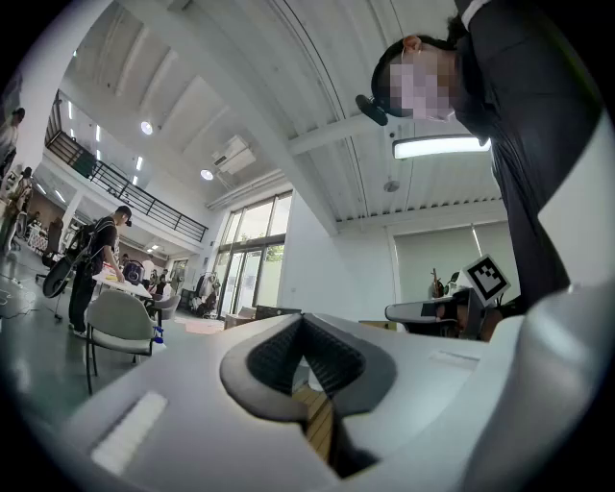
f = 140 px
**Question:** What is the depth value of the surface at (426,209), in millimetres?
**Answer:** 2363 millimetres

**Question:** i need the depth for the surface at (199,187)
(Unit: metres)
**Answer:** 5.541 metres

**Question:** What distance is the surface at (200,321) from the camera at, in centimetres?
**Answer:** 327.9 centimetres

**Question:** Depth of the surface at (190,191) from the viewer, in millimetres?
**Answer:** 5225 millimetres

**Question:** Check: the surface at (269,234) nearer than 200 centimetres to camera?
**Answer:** no

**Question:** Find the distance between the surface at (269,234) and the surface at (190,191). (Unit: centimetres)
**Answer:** 449.9 centimetres

